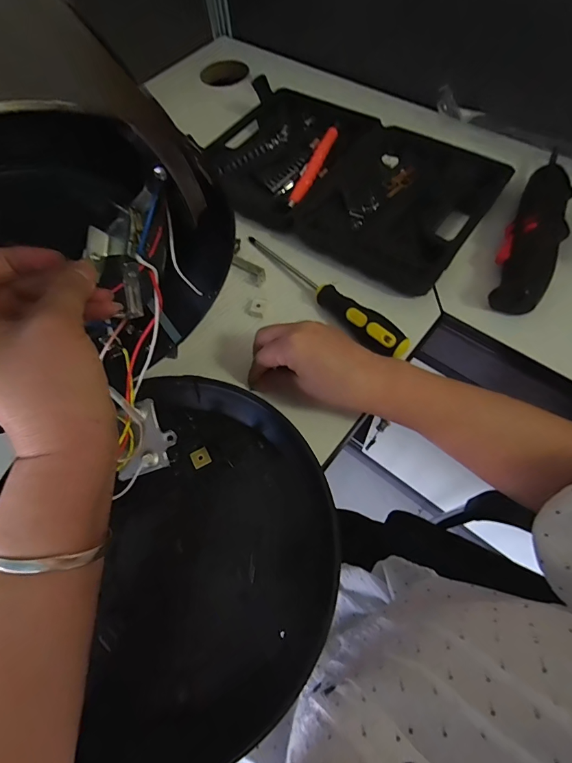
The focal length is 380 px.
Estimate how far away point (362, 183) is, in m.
0.446
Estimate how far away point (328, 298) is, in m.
0.374
